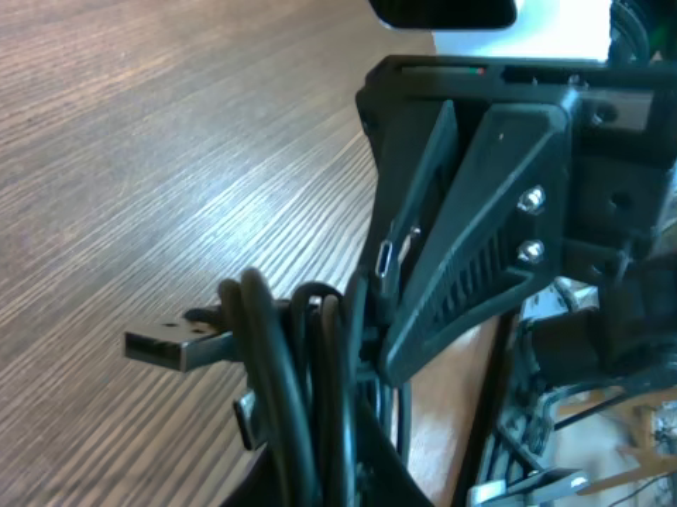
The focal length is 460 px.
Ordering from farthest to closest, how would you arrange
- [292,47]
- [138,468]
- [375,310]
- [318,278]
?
1. [292,47]
2. [318,278]
3. [138,468]
4. [375,310]

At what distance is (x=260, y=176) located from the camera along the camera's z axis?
1.049 feet

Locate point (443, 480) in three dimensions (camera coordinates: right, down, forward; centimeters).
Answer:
(7.7, 16.6, 33.1)

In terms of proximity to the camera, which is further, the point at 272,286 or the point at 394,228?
the point at 272,286

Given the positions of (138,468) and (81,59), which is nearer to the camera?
(138,468)

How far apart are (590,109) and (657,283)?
0.254 meters

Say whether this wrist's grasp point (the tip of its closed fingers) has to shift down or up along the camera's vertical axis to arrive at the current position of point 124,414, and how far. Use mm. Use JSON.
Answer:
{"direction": "down", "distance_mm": 43}

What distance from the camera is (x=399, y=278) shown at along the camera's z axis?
0.398ft

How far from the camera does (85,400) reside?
0.676 ft

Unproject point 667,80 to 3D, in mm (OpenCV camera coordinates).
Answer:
(85, -44, 117)

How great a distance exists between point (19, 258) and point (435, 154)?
0.637 ft

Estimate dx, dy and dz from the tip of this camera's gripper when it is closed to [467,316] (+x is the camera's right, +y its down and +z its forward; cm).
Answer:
(3.9, -1.6, 3.9)

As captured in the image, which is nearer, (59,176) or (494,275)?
(494,275)

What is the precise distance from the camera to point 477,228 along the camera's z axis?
0.117 m

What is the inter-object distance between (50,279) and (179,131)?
0.403 feet

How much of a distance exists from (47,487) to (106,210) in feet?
0.436

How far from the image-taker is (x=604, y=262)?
147 mm

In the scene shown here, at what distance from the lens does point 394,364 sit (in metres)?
0.115

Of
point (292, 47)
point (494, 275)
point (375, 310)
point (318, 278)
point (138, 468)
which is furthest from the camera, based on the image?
point (292, 47)

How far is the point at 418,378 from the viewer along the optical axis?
13.84 inches

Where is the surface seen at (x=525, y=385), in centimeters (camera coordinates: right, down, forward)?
(15.8, 11.2, 38.6)

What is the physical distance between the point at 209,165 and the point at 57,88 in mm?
92

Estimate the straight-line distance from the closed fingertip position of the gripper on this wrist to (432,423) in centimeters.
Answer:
27.7

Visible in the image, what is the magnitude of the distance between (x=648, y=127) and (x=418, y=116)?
0.203 ft

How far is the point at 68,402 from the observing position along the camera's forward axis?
0.662 ft

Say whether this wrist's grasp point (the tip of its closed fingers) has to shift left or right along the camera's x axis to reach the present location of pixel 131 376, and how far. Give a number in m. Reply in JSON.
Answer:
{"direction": "left", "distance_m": 0.100}

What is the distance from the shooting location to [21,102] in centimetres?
23.3
